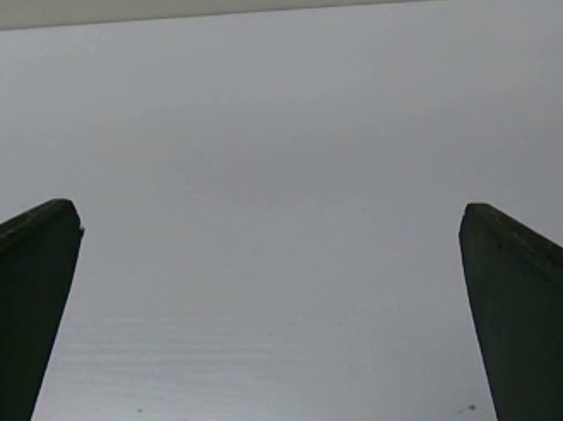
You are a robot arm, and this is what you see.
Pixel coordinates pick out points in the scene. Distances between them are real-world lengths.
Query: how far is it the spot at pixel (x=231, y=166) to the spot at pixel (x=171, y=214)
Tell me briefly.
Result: The distance is about 52mm.
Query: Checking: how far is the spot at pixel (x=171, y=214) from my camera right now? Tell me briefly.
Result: The depth is 466mm.
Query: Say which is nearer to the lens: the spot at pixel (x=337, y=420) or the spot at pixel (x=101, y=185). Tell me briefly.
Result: That's the spot at pixel (x=337, y=420).
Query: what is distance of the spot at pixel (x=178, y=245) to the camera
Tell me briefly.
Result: About 458mm.
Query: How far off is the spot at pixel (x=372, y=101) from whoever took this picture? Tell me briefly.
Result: The spot at pixel (x=372, y=101) sits about 465mm away.
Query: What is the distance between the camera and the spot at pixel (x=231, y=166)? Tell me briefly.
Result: About 469mm from the camera.
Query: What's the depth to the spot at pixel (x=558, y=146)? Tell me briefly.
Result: Estimated at 431mm.
